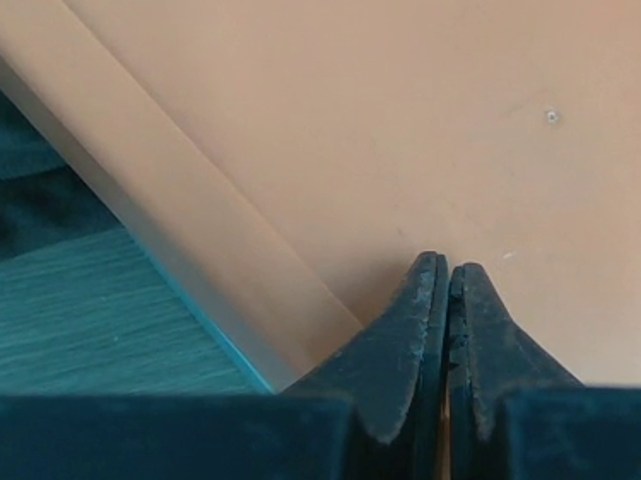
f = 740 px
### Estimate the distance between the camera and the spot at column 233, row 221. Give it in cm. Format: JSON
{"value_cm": 14.5}

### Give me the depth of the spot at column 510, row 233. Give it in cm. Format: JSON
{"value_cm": 15.4}

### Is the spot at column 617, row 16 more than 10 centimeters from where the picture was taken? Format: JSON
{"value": true}

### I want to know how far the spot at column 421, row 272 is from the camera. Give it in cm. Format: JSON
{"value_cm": 13.0}

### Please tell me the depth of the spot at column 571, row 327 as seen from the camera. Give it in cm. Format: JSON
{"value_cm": 15.1}

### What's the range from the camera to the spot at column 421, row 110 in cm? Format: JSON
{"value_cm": 15.9}

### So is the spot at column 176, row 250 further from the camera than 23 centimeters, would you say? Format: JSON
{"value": false}

